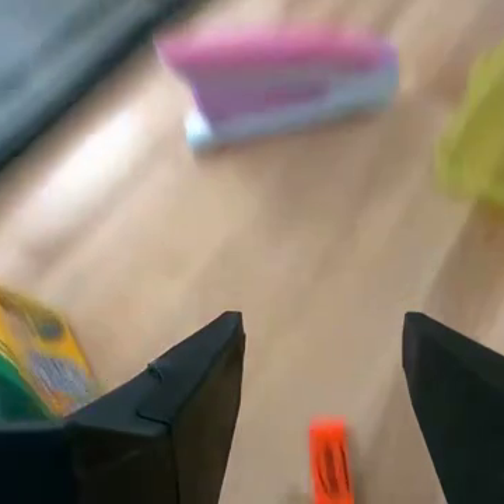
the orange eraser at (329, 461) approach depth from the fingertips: 9.3 centimeters
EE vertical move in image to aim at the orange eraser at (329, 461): Down
